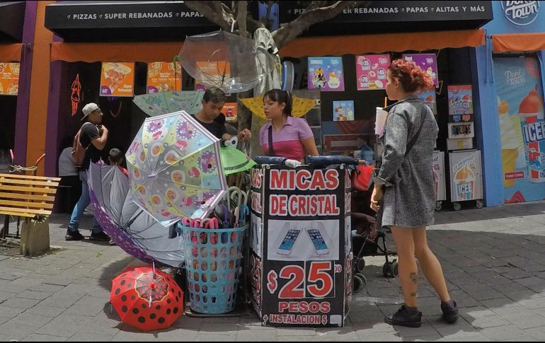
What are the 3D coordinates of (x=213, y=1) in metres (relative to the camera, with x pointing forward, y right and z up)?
(5.84, -0.75, 2.15)

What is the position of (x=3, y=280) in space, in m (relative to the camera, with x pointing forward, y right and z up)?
(4.47, -2.61, -1.06)

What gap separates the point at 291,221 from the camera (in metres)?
3.38

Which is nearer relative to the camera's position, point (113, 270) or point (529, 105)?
point (113, 270)

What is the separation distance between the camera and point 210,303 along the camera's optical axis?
11.9 ft

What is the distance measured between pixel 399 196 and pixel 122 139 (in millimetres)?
7773

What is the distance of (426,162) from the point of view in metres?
3.35

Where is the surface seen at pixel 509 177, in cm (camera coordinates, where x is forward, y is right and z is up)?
(808, 416, -10)

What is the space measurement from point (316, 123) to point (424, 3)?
2563 millimetres

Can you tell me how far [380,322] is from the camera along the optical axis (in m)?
3.54

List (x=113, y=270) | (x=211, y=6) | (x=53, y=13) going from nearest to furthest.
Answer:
(x=113, y=270)
(x=211, y=6)
(x=53, y=13)

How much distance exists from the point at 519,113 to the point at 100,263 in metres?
7.25

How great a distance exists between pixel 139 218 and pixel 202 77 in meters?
1.67

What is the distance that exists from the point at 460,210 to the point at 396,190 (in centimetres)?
520

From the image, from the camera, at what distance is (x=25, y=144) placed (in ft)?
26.7

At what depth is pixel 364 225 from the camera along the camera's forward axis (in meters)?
4.40

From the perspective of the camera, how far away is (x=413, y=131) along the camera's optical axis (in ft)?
10.8

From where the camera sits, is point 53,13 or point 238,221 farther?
point 53,13

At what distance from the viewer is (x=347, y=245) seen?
3.50 metres

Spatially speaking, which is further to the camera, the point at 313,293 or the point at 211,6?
the point at 211,6

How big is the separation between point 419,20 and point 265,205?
17.5ft

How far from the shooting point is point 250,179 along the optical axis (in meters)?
3.91

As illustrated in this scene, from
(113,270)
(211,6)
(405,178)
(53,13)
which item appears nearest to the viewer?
(405,178)
